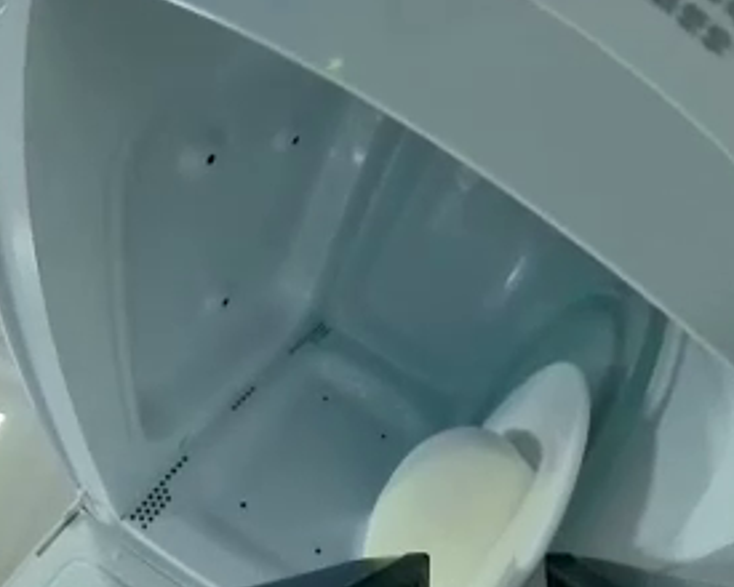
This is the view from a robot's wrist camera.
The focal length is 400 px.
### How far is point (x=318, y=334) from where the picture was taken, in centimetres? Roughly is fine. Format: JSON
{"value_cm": 41}

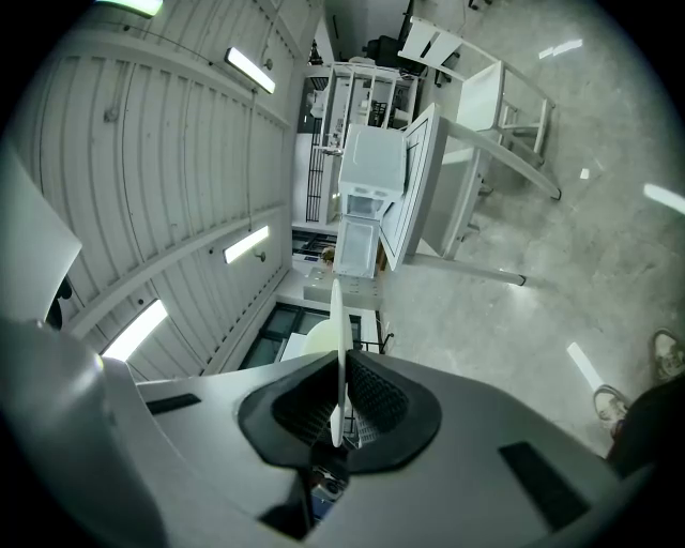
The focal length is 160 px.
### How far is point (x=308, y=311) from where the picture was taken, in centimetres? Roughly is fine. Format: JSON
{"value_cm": 405}

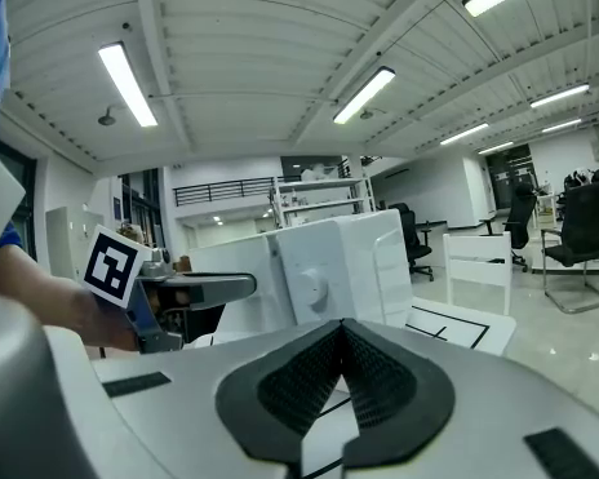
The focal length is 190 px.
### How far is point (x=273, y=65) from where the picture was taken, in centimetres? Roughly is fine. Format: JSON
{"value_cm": 177}

